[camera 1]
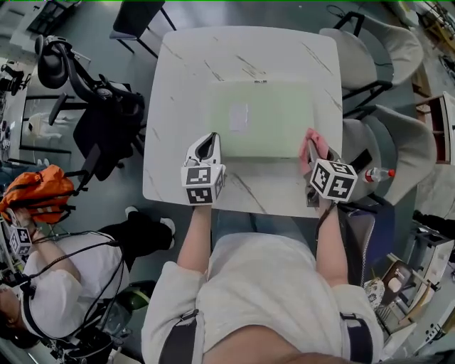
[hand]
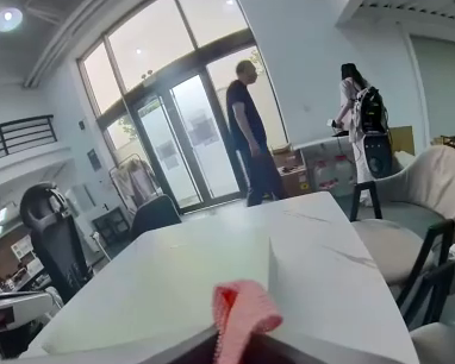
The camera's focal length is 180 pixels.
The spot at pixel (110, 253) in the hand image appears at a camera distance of 3.2 m.
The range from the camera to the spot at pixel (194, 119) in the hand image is 3.3 m.
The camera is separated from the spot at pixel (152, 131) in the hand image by 3.5 m.
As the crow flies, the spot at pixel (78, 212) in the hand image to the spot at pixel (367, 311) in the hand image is 5.3 m.
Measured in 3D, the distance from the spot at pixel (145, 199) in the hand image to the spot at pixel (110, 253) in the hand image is 1.4 m.
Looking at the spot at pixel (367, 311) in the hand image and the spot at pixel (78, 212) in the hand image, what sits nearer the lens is the spot at pixel (367, 311) in the hand image.
